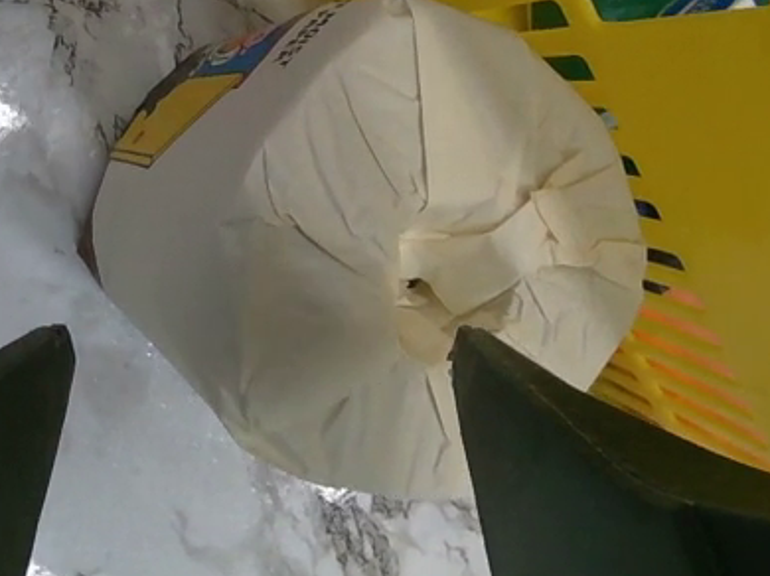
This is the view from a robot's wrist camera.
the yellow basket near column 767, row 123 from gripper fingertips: 10.6 centimeters
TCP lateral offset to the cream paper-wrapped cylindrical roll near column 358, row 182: Right 2.0 centimeters
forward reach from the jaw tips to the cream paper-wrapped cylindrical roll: 2.7 centimeters
